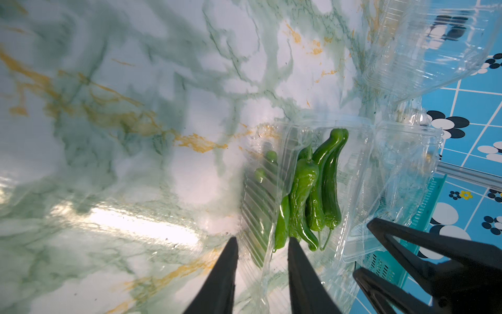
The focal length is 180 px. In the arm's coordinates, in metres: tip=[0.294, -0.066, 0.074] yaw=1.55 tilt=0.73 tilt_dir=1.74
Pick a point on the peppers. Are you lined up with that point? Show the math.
Peppers: at (308, 186)
Going straight down, the gripper lands at: (207, 194)
Error right in the picture ≈ 0.078 m
Error up in the picture ≈ -0.005 m (measured in the arm's xy plane; from this camera angle, the point appears above the landing spot)
Picture right, in the arm's axes = (cos(yaw), sin(yaw)) = (cos(1.55), sin(1.55)) = (0.021, 1.000)
Picture up, in the arm's axes = (-sin(yaw), cos(yaw)) = (-1.000, 0.021)
Move = error right * picture right + error up * picture up = 0.078 * (0.021, 1.000) + (-0.005) * (-1.000, 0.021) = (0.007, 0.078) m
New position = tip + move = (0.294, -0.066) + (0.007, 0.078) = (0.301, 0.012) m
Length of the move = sqrt(0.007^2 + 0.078^2) = 0.078 m
Lined up (within 0.02 m)? 0.078 >= 0.02, so no
